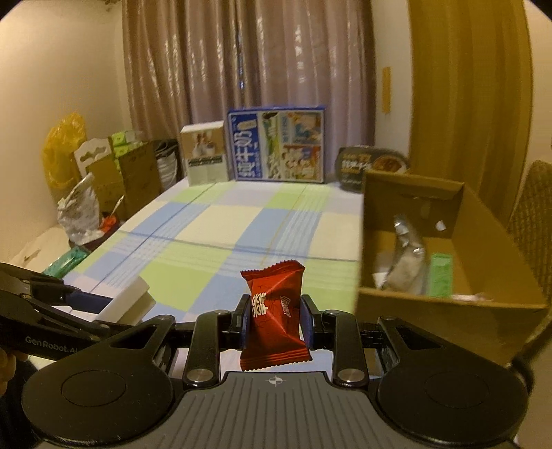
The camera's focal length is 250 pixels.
Q: What's the straight distance from the point at column 319, row 193 over to the point at column 96, row 325? (in mm) Roughly is fine. Return JSON.
A: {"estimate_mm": 627}
Q: How far does the point at column 298, row 273 sit from the point at column 427, row 84? (in mm) Roughly is fine. Return JSON.
A: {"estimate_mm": 799}
Q: Okay, the point at column 427, row 84 versus the point at column 229, row 34: which one's closer to the camera? Return JSON.
A: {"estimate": "point at column 427, row 84"}
Q: What distance separates the point at column 452, row 335 from the camera? (in mm) Roughly is fine. Return JSON.
A: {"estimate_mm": 185}
